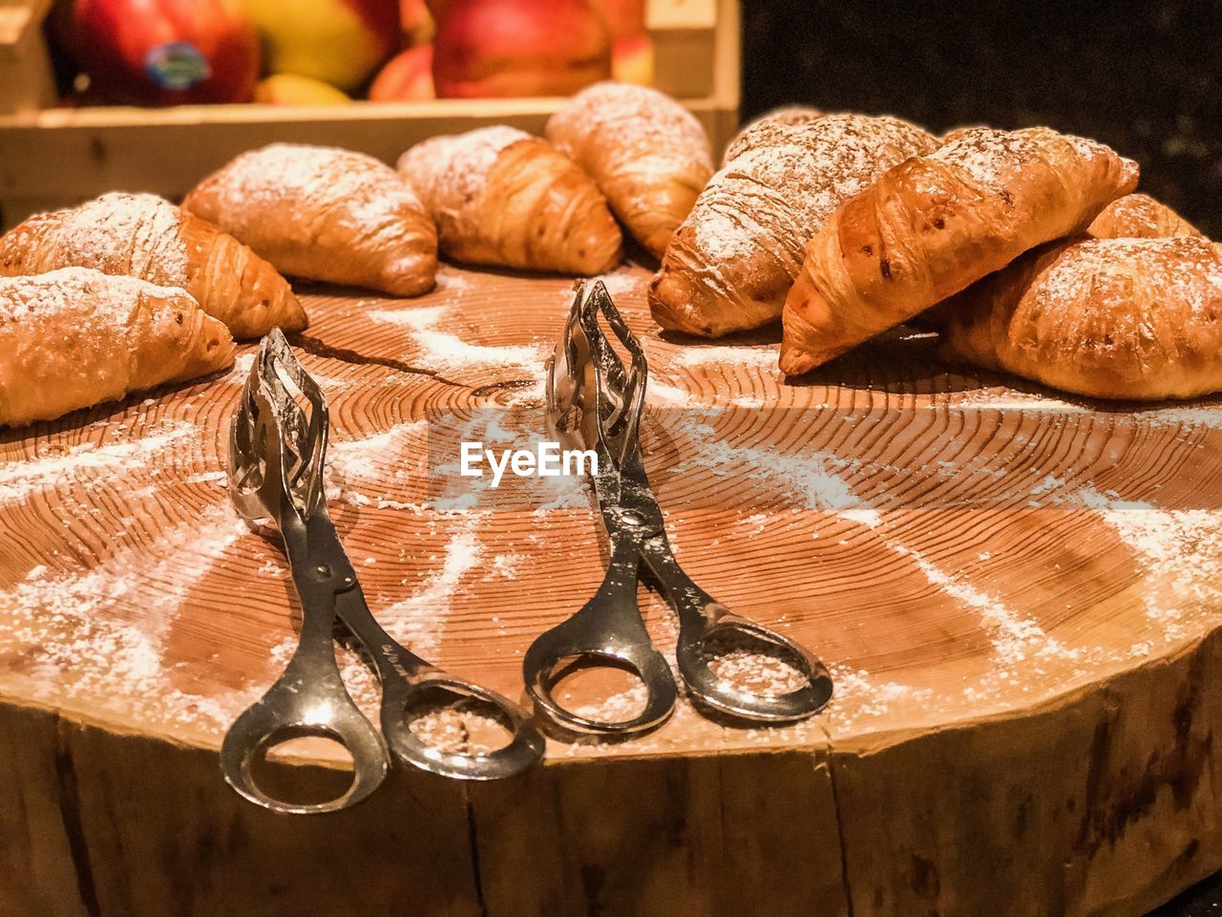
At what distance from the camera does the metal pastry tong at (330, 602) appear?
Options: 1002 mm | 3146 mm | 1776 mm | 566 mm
566 mm

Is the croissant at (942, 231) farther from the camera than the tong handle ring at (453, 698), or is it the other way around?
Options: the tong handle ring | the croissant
the croissant

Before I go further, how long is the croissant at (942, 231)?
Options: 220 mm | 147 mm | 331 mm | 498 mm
147 mm

